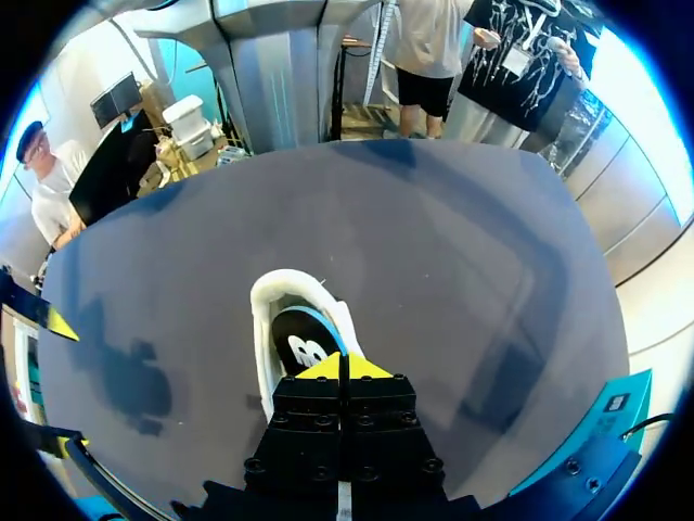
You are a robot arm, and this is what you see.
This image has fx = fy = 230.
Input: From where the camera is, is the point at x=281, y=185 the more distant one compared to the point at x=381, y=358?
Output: yes
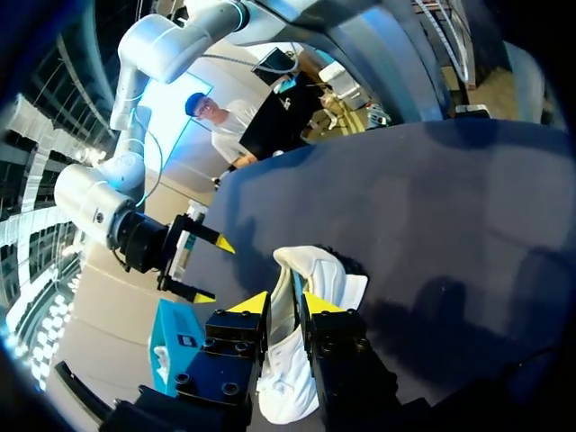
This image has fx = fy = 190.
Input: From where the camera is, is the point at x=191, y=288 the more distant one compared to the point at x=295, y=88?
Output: no
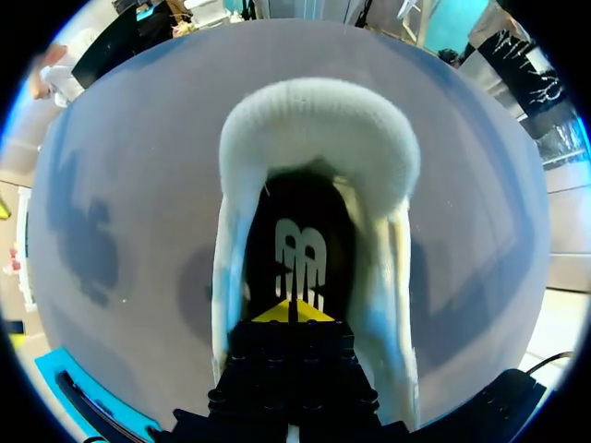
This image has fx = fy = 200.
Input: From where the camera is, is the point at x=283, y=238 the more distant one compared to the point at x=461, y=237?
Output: no
